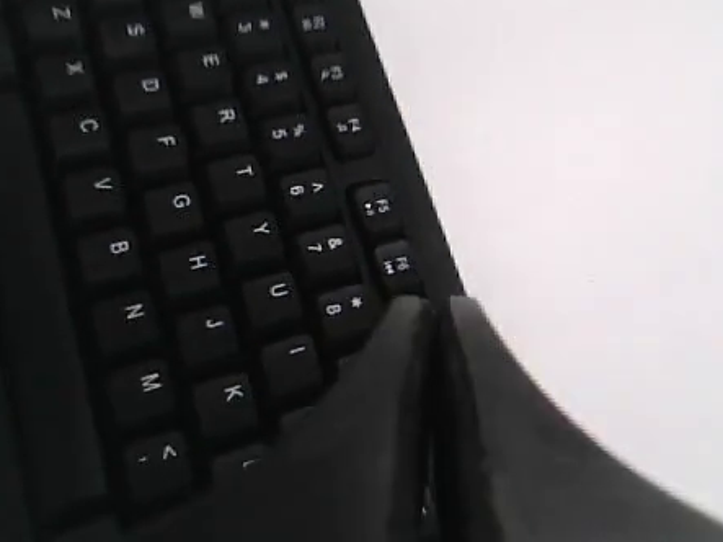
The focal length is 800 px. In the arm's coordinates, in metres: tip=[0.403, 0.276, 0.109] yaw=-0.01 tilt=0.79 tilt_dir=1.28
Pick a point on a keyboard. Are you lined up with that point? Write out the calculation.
Keyboard: pixel (168, 213)
Where the gripper would land if lowered vertically: (299, 452)
Offset right in the picture ≈ -0.045 m
Offset up in the picture ≈ 0.062 m
Picture right, in the arm's axes = (cos(yaw), sin(yaw)) = (cos(-0.01), sin(-0.01)) = (1.000, -0.010)
Picture up, in the arm's axes = (-sin(yaw), cos(yaw)) = (0.010, 1.000)
Move = offset right × picture right + offset up × picture up = -0.045 × (1.000, -0.010) + 0.062 × (0.010, 1.000) = (-0.044, 0.062) m
New position = tip + move = (0.403, 0.276) + (-0.044, 0.062) = (0.359, 0.338) m
Length of the move = √((-0.044)² + 0.062²) = 0.076 m
Lined up (within 0.02 m)? 0.076 ≥ 0.02, so no
